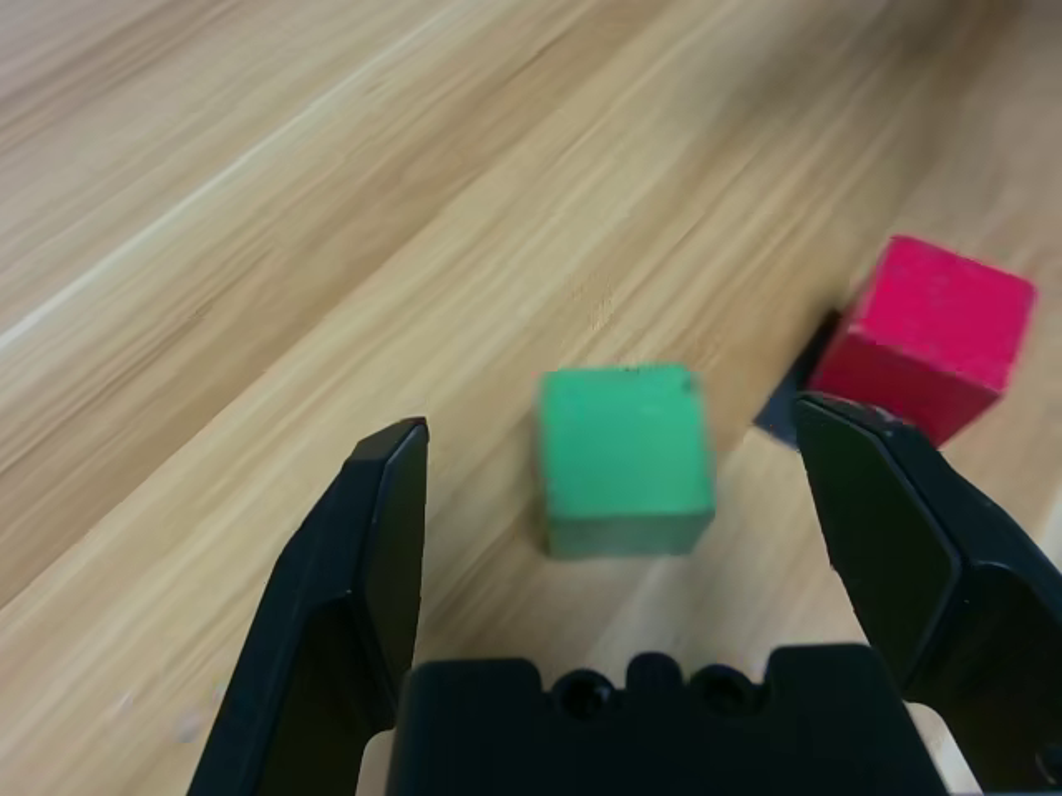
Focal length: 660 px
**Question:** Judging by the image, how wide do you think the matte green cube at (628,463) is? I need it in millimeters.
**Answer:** 43 millimeters

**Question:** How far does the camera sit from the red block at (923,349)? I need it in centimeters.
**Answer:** 17.4 centimeters

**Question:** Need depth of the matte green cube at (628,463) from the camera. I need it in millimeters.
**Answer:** 165 millimeters

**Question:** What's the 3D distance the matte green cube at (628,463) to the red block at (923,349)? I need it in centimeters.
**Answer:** 8.6 centimeters

